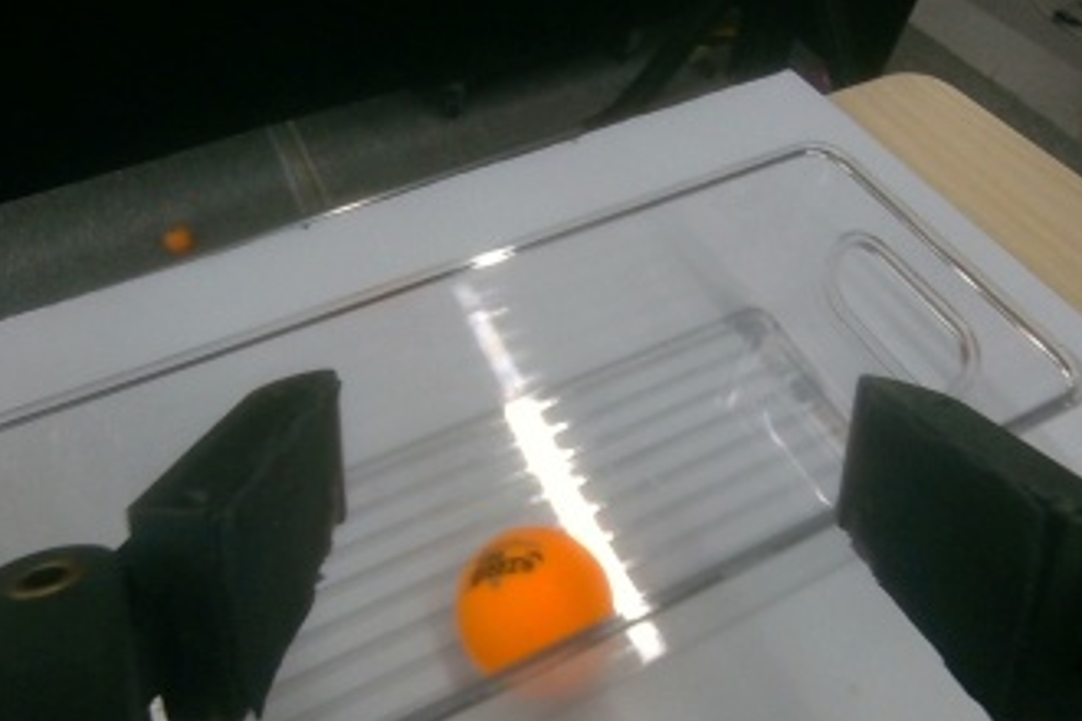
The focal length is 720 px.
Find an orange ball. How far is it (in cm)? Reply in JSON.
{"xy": [536, 598], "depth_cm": 16.5}
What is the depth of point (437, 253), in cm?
28.6
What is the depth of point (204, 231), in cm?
119.5
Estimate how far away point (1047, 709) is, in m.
0.068
